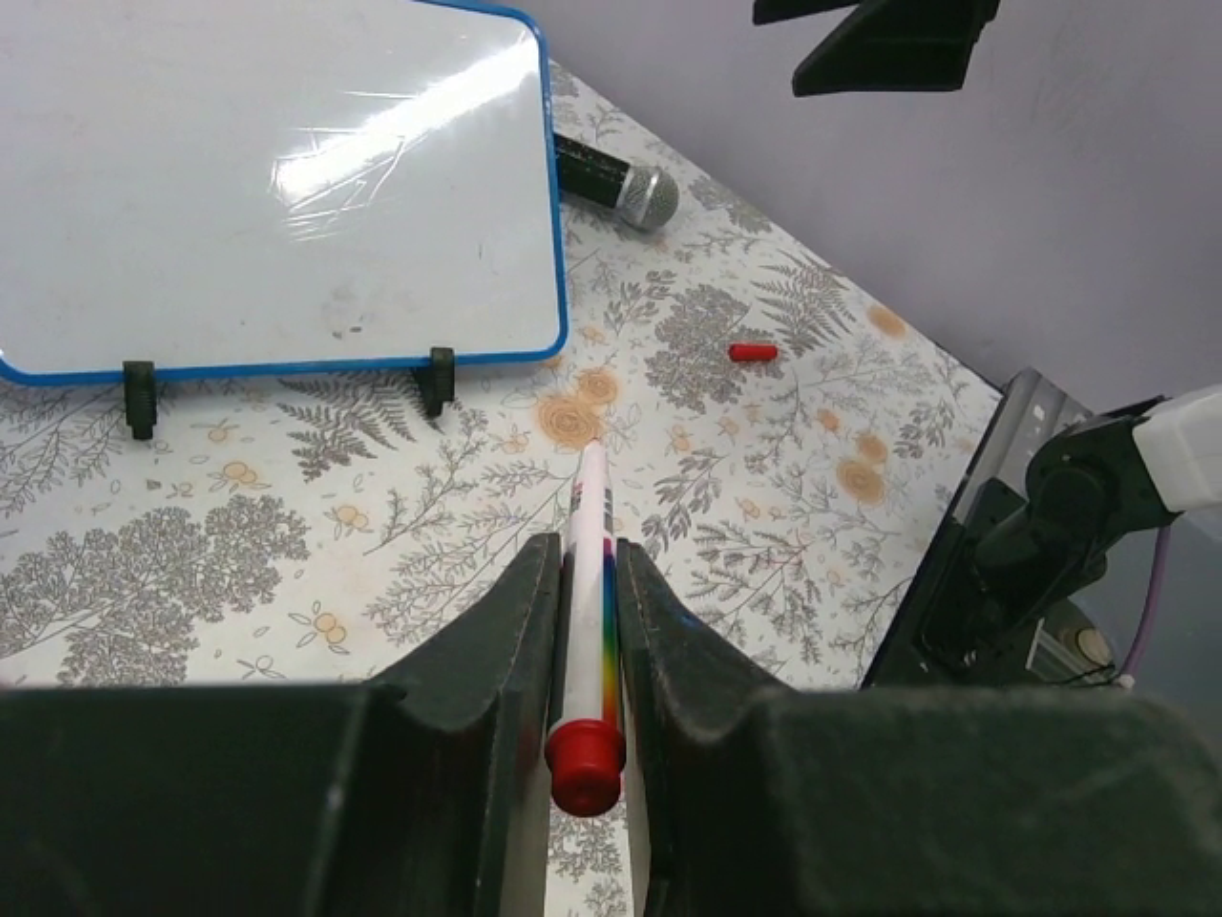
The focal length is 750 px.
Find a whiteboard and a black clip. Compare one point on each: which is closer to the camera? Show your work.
Whiteboard: pixel (270, 186), depth ~ 39.1 cm
Black clip: pixel (138, 371), depth ~ 35.3 cm
Depths: 35.3 < 39.1
Answer: black clip
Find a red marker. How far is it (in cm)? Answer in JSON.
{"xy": [739, 352], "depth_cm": 57.0}
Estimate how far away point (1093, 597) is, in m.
0.553
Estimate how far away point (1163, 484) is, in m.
0.394
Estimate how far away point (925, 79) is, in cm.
37.4
